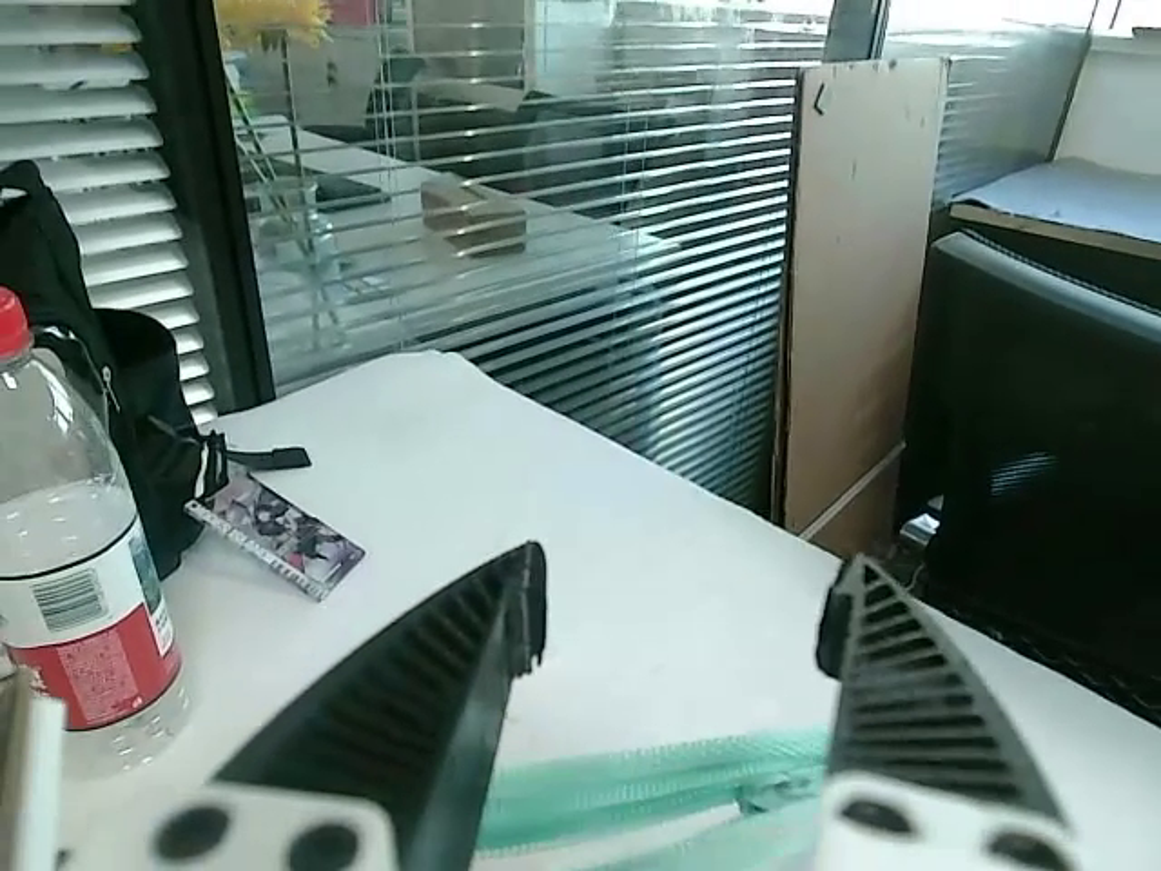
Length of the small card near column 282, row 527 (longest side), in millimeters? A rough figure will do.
90 millimeters

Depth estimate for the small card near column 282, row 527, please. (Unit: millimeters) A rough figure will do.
490 millimeters

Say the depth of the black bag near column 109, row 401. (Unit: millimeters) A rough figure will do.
401 millimeters

